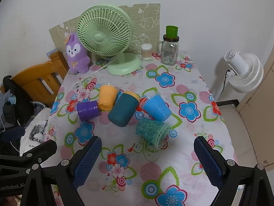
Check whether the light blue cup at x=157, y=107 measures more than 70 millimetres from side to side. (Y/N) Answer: Y
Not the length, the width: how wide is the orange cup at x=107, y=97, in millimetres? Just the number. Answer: 58
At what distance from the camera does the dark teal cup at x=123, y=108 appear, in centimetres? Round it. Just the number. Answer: 36
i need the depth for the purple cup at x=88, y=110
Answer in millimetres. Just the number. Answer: 357
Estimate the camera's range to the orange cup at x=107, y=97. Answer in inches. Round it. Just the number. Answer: 15
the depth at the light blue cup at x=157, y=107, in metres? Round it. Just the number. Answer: 0.35
